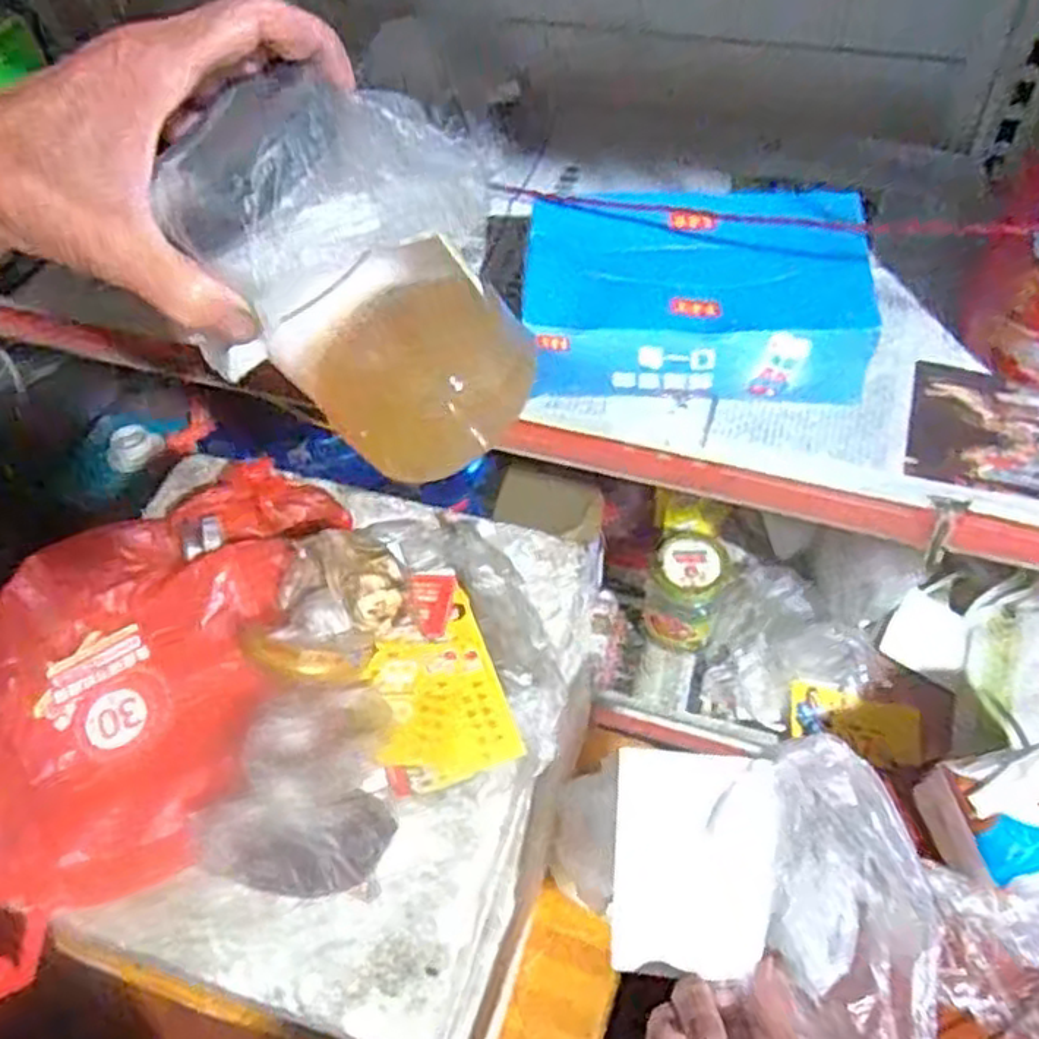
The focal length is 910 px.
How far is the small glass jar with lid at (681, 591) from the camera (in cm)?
77.5
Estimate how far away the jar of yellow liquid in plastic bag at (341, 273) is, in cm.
36.2
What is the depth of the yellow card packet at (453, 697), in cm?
48.4
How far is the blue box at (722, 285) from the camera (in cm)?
52.7
